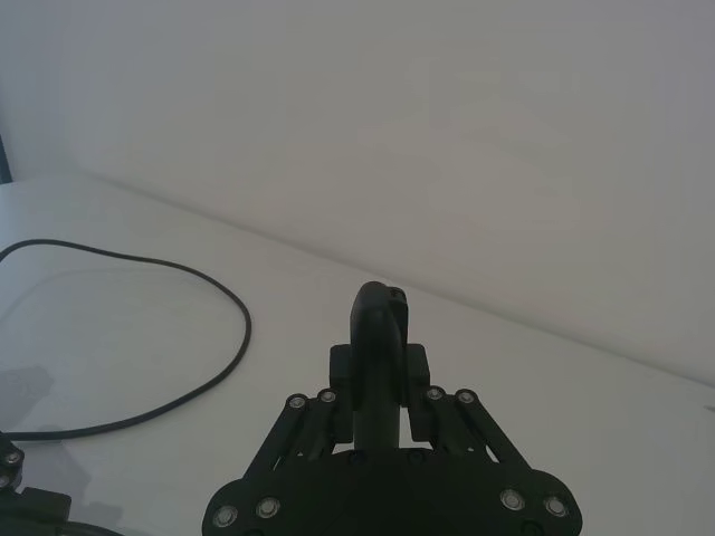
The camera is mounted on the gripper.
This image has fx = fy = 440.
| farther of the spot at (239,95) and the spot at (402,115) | The spot at (239,95). |
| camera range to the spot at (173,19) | 0.499 m. |
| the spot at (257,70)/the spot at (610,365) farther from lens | The spot at (257,70). |
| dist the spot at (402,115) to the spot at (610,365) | 0.304 m. |
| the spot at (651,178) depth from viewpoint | 0.362 m. |
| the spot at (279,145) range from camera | 0.516 m. |
